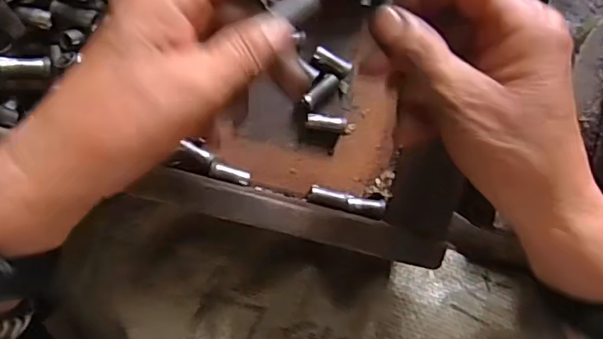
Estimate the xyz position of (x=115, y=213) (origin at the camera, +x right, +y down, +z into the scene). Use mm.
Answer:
(-113, 26, 324)

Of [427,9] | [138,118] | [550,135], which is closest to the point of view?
[138,118]

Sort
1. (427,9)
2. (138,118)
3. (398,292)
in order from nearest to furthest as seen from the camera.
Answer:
(138,118) < (427,9) < (398,292)

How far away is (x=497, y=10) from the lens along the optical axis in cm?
23.0

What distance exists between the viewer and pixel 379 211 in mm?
347

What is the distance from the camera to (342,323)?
1.163 ft

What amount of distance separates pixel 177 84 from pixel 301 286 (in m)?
0.197

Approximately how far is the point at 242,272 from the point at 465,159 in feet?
0.527

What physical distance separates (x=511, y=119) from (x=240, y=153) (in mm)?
164

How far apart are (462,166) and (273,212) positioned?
100 mm

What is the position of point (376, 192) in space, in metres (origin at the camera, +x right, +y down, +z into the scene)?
(0.047, 0.015, 0.356)

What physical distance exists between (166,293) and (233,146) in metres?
0.098

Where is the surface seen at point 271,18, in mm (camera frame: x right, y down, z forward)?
(-13, -65, 229)

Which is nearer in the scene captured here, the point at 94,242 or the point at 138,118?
the point at 138,118

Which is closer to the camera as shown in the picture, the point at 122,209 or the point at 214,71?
the point at 214,71

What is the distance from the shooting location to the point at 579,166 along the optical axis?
0.235 metres

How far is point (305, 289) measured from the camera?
35.6cm

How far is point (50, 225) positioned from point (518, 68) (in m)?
0.198

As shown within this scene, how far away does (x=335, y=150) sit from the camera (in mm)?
352

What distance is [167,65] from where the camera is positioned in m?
0.197

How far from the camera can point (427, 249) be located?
309 mm

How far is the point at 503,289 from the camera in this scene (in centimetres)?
36.7

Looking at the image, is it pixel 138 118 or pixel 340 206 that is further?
pixel 340 206
